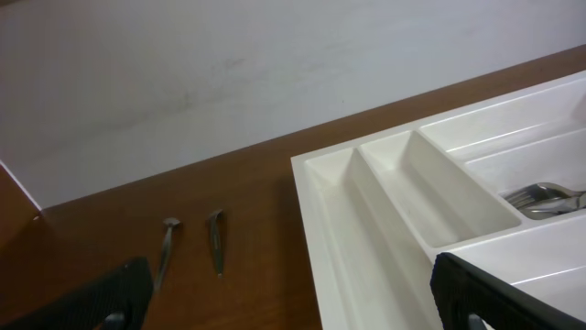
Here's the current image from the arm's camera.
The distance separating the fork located at (x=540, y=192) from the fingertips is 13in.
